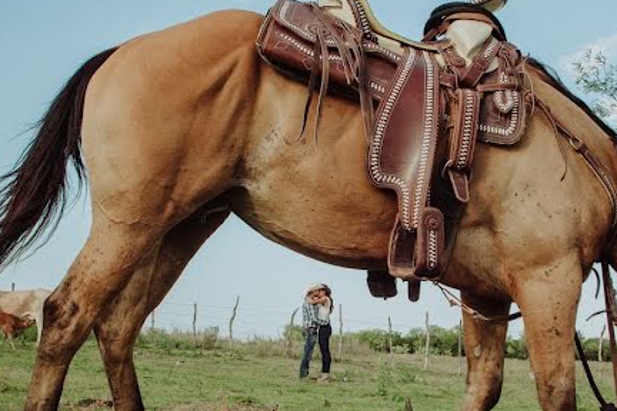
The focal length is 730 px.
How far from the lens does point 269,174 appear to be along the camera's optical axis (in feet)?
14.7

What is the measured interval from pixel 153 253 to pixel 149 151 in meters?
0.66

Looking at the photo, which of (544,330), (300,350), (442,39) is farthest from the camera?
(300,350)

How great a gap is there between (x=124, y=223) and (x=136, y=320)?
34.7 inches

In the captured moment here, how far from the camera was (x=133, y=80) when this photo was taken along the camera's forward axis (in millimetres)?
4453

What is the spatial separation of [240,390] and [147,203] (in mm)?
10570

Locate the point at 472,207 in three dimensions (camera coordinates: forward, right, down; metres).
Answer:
(4.53, 1.03, 0.01)

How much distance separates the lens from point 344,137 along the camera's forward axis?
447 centimetres

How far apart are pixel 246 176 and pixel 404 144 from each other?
98cm

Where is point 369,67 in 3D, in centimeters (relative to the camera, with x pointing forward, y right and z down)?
(453, 38, -84)

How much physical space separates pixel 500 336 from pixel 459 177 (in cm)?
143

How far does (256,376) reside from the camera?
1787 cm

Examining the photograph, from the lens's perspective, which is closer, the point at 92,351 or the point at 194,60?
the point at 194,60

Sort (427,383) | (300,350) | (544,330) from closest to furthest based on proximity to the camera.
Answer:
1. (544,330)
2. (427,383)
3. (300,350)

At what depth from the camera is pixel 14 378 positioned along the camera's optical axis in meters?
13.5

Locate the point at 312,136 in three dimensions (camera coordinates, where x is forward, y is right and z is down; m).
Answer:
(4.43, 0.03, -0.41)

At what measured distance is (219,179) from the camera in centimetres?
444

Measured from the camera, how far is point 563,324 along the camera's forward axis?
4.29 m

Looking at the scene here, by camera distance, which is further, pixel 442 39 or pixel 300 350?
pixel 300 350

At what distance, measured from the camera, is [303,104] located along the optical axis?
446cm

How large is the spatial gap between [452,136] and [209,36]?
5.17 feet

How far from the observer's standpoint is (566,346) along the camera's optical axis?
429cm

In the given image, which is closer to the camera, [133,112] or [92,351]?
[133,112]
